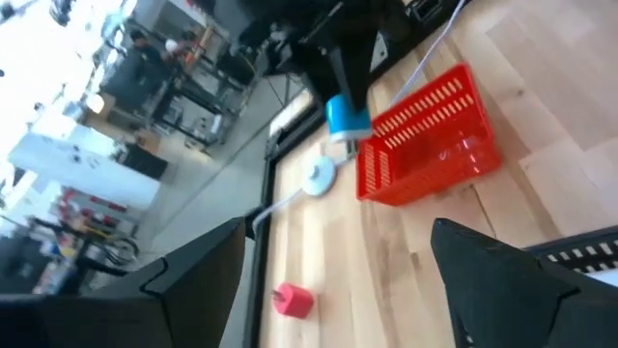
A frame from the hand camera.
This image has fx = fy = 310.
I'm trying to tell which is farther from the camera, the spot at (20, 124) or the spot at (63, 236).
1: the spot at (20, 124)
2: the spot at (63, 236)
1
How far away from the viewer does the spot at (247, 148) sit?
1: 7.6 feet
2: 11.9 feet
2
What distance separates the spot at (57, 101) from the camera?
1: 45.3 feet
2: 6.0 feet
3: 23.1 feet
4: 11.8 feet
4
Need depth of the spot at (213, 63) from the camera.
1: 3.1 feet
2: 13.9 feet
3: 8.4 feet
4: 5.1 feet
2
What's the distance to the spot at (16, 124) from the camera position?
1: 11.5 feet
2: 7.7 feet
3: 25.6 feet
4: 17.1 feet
1
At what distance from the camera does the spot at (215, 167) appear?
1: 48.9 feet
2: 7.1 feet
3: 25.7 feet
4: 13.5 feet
4
